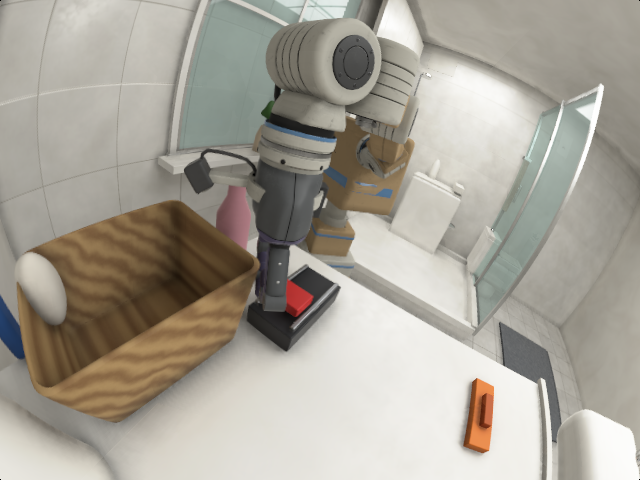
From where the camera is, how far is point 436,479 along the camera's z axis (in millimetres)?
162

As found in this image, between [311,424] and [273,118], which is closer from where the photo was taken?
[273,118]

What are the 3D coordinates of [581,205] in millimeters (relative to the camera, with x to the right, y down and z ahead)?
(3235, -427, 1680)

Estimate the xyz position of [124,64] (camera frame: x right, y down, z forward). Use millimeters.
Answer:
(-632, -567, 442)

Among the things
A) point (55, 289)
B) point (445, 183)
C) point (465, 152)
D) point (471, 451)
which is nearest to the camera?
point (55, 289)

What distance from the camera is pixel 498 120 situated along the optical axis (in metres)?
2.021

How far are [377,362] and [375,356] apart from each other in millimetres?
11

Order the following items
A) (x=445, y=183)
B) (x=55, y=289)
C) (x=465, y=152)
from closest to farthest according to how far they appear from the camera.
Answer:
(x=55, y=289) < (x=465, y=152) < (x=445, y=183)

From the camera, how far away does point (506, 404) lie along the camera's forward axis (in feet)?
0.866

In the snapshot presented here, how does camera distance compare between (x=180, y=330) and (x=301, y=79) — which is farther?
(x=180, y=330)

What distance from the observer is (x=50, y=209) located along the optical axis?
433mm

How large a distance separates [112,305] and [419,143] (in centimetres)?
311.4

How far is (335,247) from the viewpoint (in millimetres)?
1042

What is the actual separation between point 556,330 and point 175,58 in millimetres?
4678

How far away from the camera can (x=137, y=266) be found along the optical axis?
26.3cm

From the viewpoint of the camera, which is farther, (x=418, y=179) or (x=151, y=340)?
(x=418, y=179)

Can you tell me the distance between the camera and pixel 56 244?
14.9 cm

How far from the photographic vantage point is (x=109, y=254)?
0.719 feet

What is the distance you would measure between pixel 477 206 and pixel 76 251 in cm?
324.1

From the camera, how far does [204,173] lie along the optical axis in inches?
6.73

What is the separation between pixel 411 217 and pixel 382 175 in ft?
7.076

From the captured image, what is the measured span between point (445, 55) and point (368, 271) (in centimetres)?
273.9

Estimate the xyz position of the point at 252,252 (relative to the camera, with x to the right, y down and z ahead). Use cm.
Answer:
(-13.1, 2.4, 45.4)
